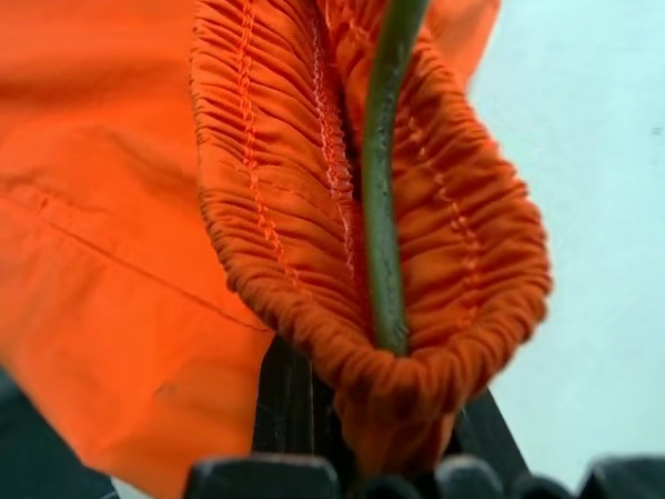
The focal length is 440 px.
### Which of these is closer to the viewer: the spot at pixel column 27, row 97 or the spot at pixel column 496, row 157? Answer in a sentence.
Out of the spot at pixel column 27, row 97 and the spot at pixel column 496, row 157, closest to the camera is the spot at pixel column 496, row 157.

### What's the length of the vector from the spot at pixel column 496, row 157 to the spot at pixel column 483, row 260? Answer in a sentence.
In the real scene, the spot at pixel column 496, row 157 and the spot at pixel column 483, row 260 are separated by 1.6 centimeters, point to point.

### Please compare the spot at pixel column 470, row 192 and the spot at pixel column 50, row 222 and say which is nearer to the camera. Answer in a sentence.
Of the spot at pixel column 470, row 192 and the spot at pixel column 50, row 222, nearest the camera position is the spot at pixel column 470, row 192.

### As seen in the photo, which lies farther from the camera: the spot at pixel column 32, row 263 or the spot at pixel column 208, row 161? Answer in a sentence.
From the camera's viewpoint, the farther of the spot at pixel column 32, row 263 and the spot at pixel column 208, row 161 is the spot at pixel column 32, row 263.

### Tell me how far into the scene the spot at pixel column 483, row 260 sits, measured from the camera. Answer in a sentence.
The spot at pixel column 483, row 260 appears at a camera distance of 6.8 centimeters.

### Let me check the distance from the spot at pixel column 27, row 97 to the spot at pixel column 470, row 192. Answer in a sentence.
The distance separating the spot at pixel column 27, row 97 and the spot at pixel column 470, row 192 is roughly 15.8 centimeters.

